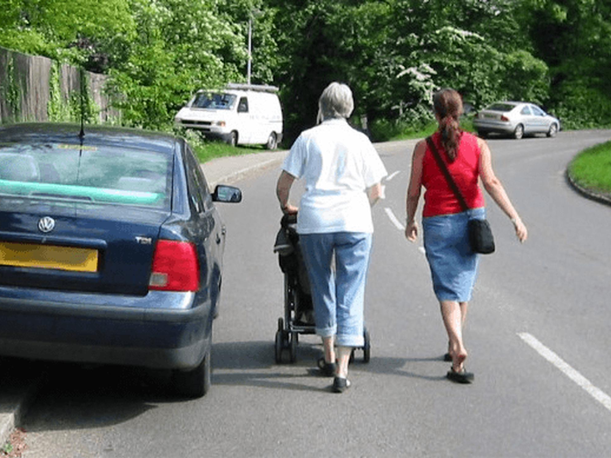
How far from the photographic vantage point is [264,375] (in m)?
7.99

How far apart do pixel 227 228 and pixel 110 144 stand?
9786 mm

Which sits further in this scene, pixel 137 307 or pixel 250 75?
pixel 250 75

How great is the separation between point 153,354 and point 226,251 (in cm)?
824

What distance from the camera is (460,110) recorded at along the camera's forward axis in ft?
26.2

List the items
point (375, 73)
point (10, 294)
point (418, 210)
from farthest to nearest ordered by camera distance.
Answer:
point (375, 73) → point (418, 210) → point (10, 294)

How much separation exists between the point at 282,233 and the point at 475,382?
1.53 metres

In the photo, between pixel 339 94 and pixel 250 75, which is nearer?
pixel 339 94

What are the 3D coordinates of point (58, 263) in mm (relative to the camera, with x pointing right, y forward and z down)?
(-1277, 6541, 180)

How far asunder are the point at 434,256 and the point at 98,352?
245 cm

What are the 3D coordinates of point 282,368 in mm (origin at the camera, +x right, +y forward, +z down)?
(-150, 8233, 905)

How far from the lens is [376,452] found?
6218 mm

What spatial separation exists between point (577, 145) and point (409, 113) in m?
12.3

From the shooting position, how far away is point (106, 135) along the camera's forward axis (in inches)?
306

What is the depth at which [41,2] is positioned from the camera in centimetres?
2996

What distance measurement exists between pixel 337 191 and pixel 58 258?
71.8 inches

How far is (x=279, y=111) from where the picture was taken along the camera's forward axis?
1683 inches

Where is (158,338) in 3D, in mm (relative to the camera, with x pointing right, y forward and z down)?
(-759, 6535, 563)

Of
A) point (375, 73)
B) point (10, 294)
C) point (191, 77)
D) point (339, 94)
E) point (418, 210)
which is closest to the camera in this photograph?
point (10, 294)

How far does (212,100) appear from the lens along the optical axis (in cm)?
3955

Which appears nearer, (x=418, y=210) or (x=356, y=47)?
(x=418, y=210)

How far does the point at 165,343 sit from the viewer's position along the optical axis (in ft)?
21.5

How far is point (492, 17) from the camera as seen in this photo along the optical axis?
203ft
